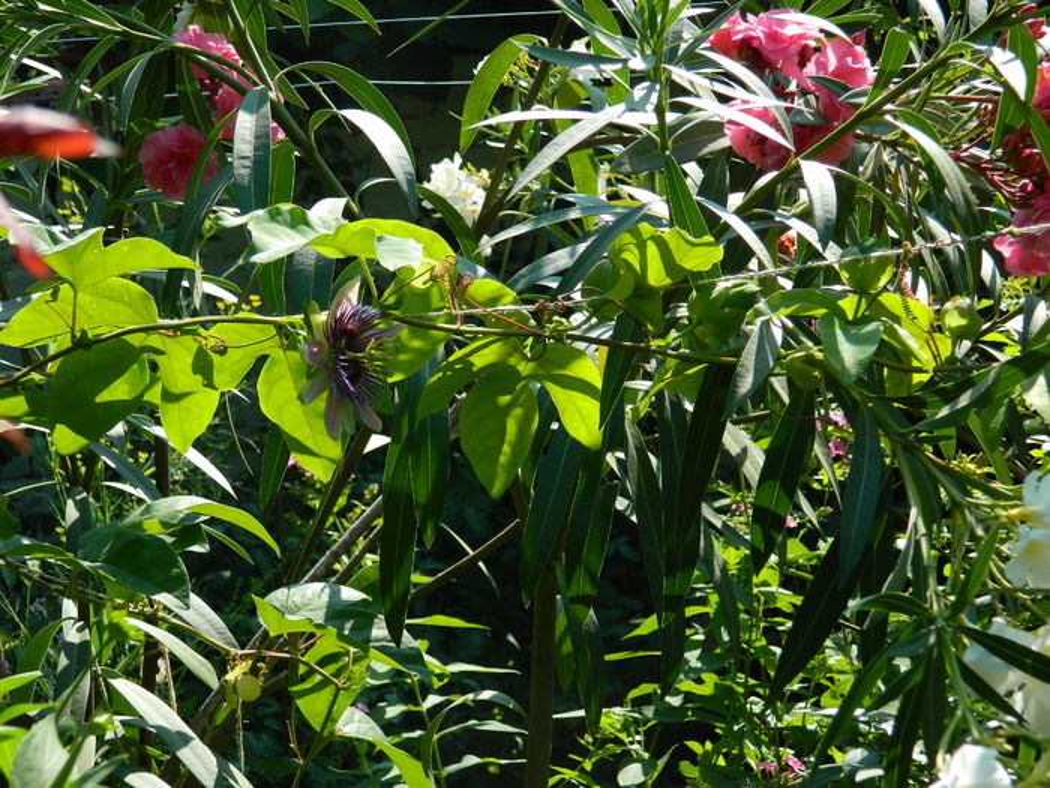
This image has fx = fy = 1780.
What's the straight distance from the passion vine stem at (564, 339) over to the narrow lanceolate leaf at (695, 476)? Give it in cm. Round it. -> 21 centimeters
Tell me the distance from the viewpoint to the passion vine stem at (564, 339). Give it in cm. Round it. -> 120 centimeters
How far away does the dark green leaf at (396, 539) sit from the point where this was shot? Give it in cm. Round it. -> 133 centimeters
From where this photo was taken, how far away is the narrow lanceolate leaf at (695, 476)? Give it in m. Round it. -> 1.35 meters
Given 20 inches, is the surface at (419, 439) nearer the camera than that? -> no
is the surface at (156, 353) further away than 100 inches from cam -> no
